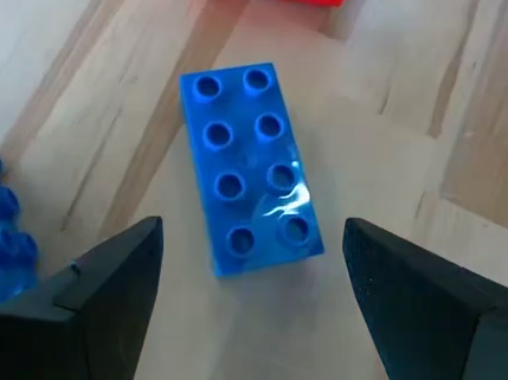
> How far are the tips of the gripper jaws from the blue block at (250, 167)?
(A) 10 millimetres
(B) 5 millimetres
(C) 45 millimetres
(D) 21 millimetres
D
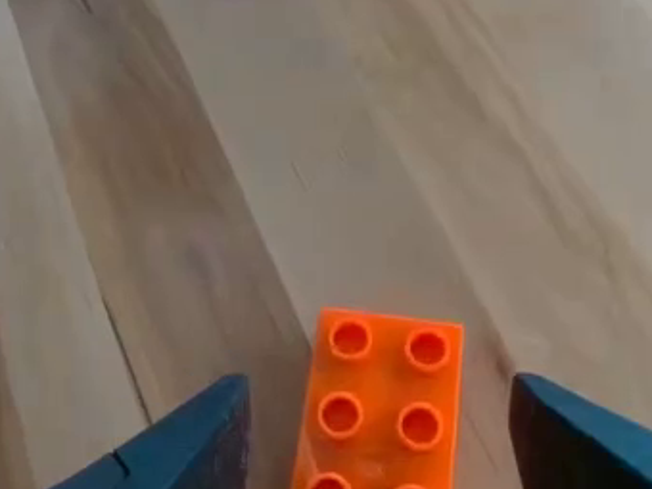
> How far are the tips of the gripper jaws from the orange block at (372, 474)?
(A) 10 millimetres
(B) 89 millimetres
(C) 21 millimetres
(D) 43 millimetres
C
